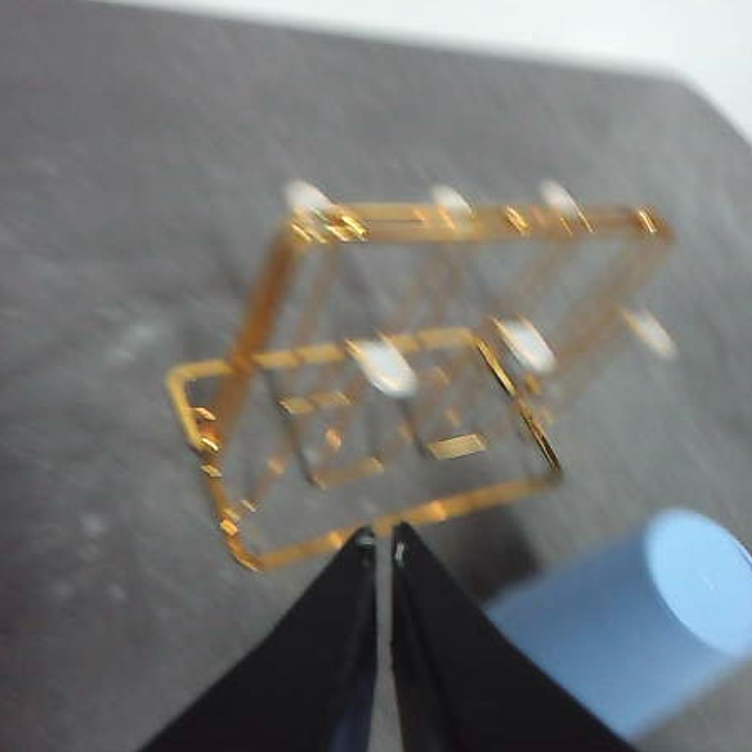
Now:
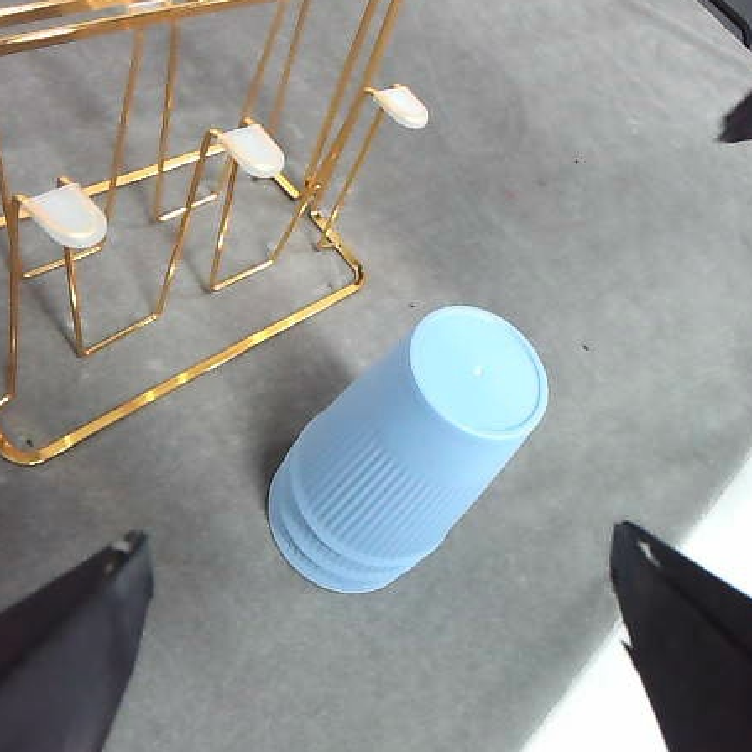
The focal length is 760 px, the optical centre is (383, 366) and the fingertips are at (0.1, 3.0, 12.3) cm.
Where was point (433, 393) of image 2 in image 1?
[665, 589]
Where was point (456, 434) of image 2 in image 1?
[683, 634]
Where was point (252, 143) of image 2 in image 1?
[525, 336]
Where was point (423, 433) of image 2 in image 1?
[648, 627]
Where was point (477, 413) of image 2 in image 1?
[708, 619]
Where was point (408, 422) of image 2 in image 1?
[634, 612]
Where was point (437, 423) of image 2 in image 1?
[666, 620]
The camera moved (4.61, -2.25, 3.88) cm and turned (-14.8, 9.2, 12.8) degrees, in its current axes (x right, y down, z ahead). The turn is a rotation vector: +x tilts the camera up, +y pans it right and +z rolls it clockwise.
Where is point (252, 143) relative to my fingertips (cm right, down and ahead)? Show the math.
Match in image 1: (525, 336)
Lens distortion: small
Without the rotation = (525, 336) rotated by (14.8, -9.2, -12.8) degrees = (373, 118)
Disparity in x = 373 - 252 = 121 px
Pixels from centre = 373 - 383 = -10 px
Depth = (focal length × move right - pixels from centre × move ahead) / disparity = (760 × 4.61 - (-10) × 3.88) / 121 = (3503.6 - (-38.8)) / 121 = 3542.4 / 121 = 29.3 cm
Right of the camera = (x - centre x) × depth / focal length = (252 - 383) × 29.3 / 760 = -5.1 cm
Down from the camera = (y - centre y) × depth / focal length = (143 - 366) × 29.3 / 760 = -8.6 cm
From the fingertips = (right, down, depth) - fingertips = (-5.1, -8.6, 29.3) - (0.1, 3.0, 12.3) = (-5.2, -11.6, 17.0) cm
Between the fingers? no
